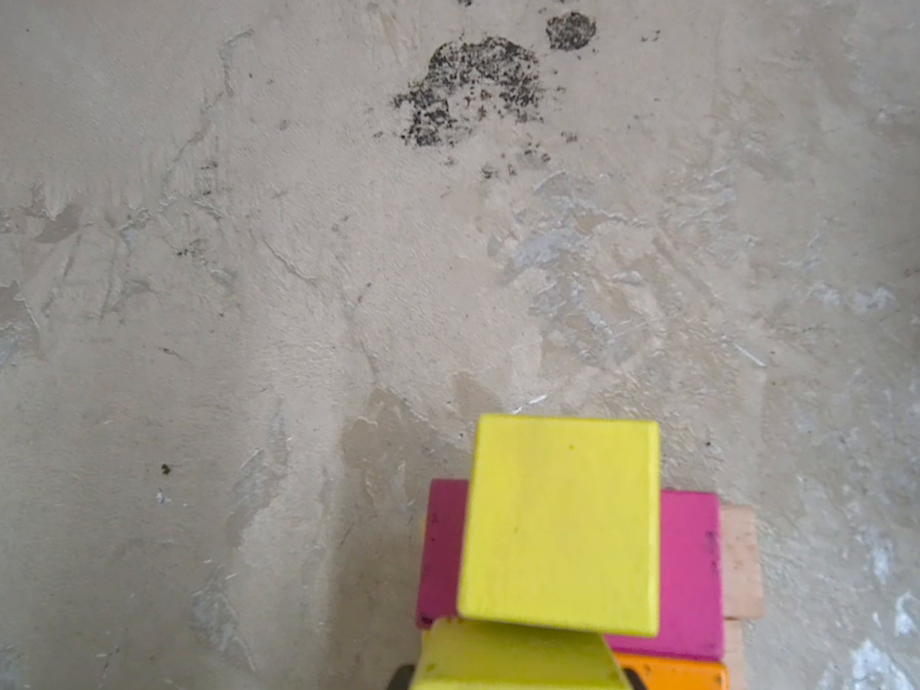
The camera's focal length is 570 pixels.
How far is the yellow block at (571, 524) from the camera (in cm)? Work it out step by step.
Actual size ≈ 2.9 cm
Opposite edges: (466, 520), (659, 529)
Size in the image = √((659 − 466)² + (529 − 520)²) = 193 px
Distance from the camera = focal length × actual size / size in the image = 570 × 2.9 / 193 = 8.6 cm
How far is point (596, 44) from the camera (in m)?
0.21
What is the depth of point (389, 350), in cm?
18.5
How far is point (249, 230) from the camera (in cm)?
20.9
